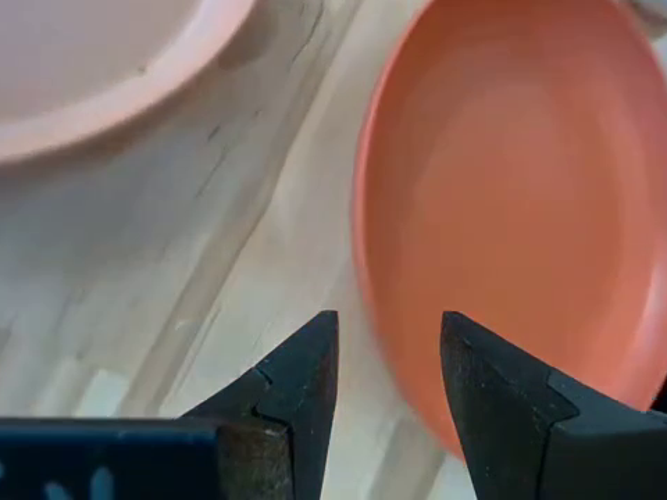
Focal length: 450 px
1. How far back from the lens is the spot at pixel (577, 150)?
Approximately 0.210 m.
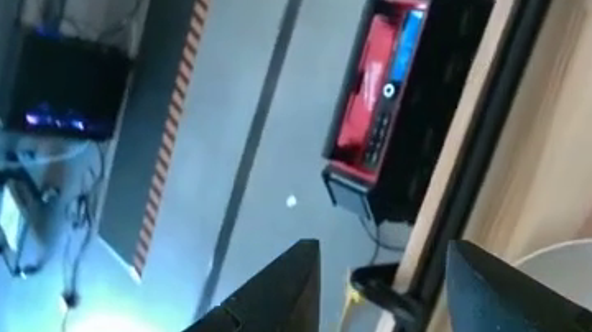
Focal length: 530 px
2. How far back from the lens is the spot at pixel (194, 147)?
Approximately 2.321 m.
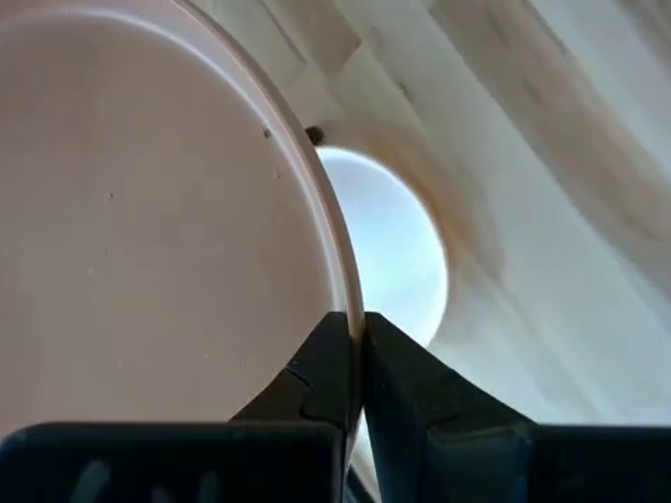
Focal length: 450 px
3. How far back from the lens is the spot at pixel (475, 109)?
Approximately 0.284 m.
